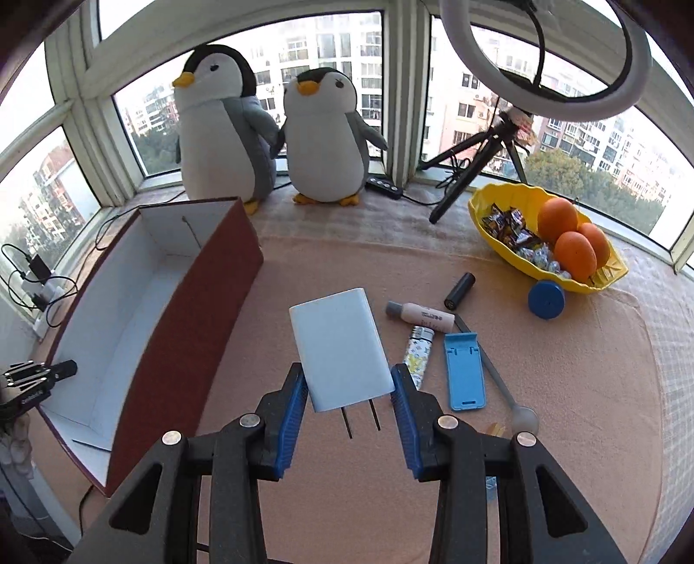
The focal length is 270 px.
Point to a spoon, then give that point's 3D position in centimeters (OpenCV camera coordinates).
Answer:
[503, 382], at (15.6, 8.1, 22.8)

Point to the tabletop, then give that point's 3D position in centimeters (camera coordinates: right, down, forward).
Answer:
(564,391), at (24.3, 10.0, 21.5)

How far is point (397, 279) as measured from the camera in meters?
0.31

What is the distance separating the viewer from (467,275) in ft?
0.96

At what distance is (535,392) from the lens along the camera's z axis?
22.1cm

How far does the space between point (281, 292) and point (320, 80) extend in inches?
10.96

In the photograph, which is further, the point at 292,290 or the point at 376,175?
the point at 376,175

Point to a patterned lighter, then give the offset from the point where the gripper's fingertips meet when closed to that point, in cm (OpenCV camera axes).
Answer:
(419, 356), offset (6.6, 1.5, 11.6)

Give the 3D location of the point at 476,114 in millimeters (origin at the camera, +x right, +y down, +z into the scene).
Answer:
(213, -312, 326)

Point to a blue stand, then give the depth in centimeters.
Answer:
(465, 371), 23.8 centimeters

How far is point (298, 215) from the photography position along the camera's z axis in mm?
390

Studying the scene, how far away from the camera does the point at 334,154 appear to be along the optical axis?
12.92 inches

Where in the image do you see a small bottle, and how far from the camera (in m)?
[423, 318], 0.261 m

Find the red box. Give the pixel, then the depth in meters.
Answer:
(191, 321), 0.206 meters

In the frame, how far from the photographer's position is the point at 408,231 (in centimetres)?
36.1

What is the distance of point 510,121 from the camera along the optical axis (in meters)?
0.25

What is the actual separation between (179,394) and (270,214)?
0.30m

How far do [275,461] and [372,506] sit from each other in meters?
0.17

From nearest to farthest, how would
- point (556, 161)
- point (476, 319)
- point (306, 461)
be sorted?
point (306, 461)
point (476, 319)
point (556, 161)

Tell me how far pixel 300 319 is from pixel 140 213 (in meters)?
0.35

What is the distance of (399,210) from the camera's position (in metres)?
0.39

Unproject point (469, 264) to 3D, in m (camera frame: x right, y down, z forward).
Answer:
(0.157, -0.048, 0.320)

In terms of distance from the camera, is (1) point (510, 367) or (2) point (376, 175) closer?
(1) point (510, 367)
